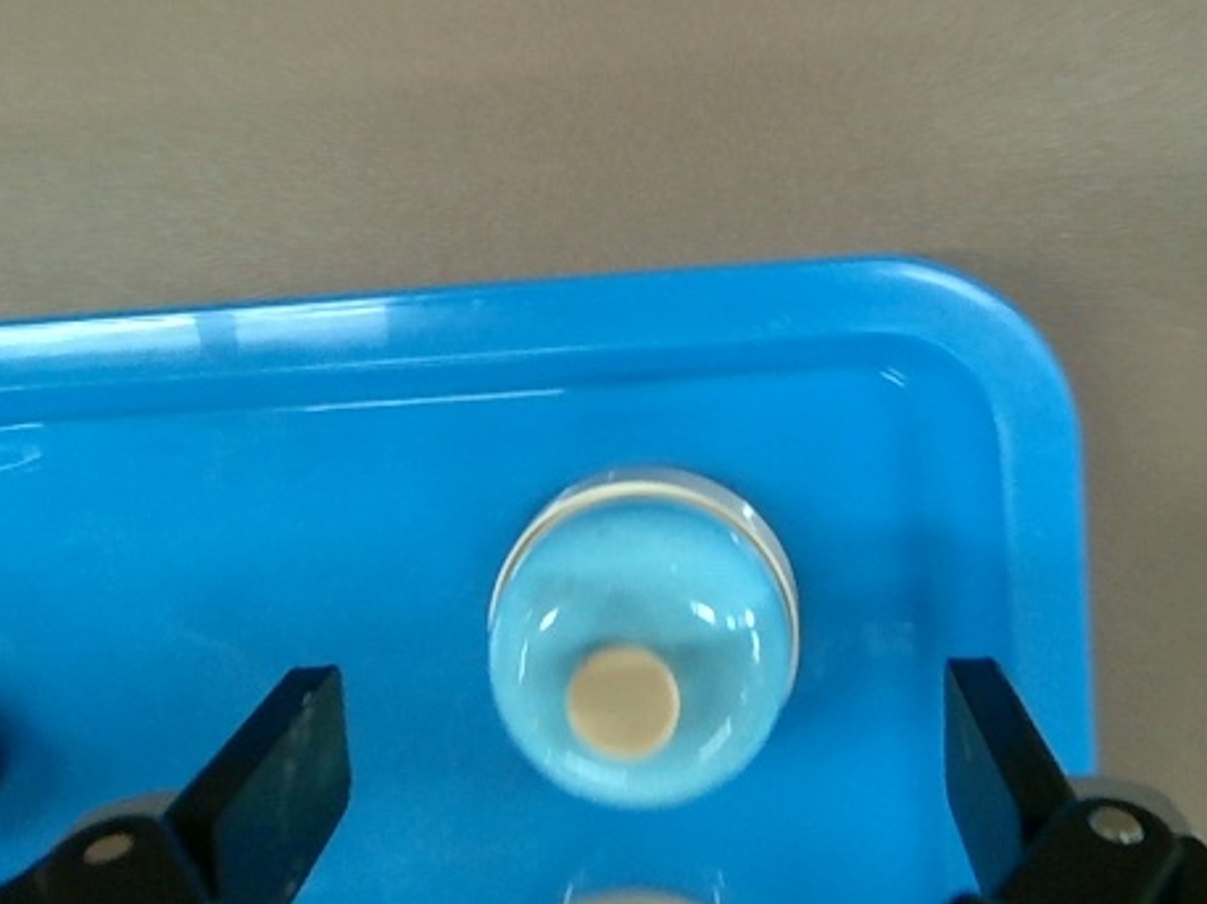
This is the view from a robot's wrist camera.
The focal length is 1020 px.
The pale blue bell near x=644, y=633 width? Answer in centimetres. 5.7 centimetres
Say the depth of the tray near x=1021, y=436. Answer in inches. 7.2 inches
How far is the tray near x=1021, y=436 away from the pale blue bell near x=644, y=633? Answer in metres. 0.075 metres
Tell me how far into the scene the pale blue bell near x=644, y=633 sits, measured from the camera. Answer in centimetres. 17.6 centimetres
